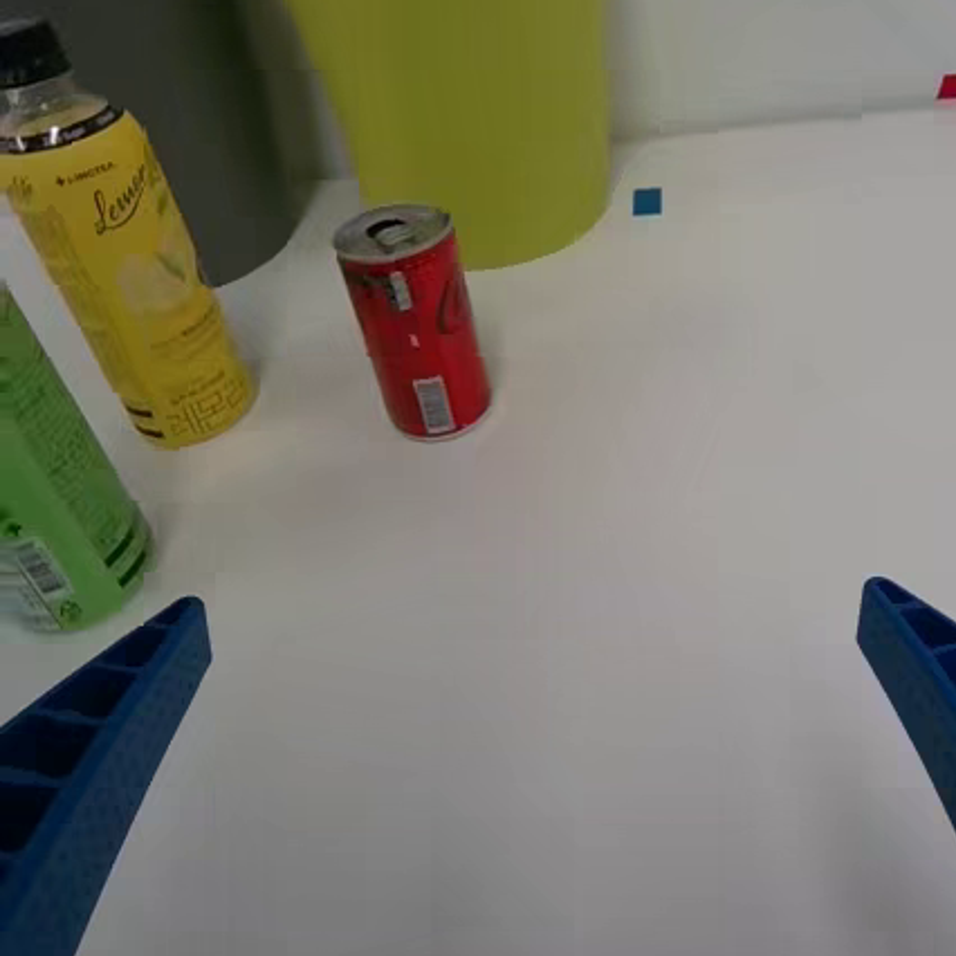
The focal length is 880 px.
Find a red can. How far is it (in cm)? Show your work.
Pixel: (414, 322)
Opposite edges: (386, 207), (441, 439)
Span in pixels = √((441 - 386)² + (439 - 207)²) = 238 px
Actual span ≈ 11.1 cm
Depth = focal length · actual span / span in pixels = 880 · 11.1 / 238 = 41.0 cm
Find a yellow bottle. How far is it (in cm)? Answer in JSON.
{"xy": [126, 274], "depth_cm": 39.4}
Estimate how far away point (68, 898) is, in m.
0.098
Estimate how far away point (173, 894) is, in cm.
27.2
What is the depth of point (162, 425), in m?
0.444
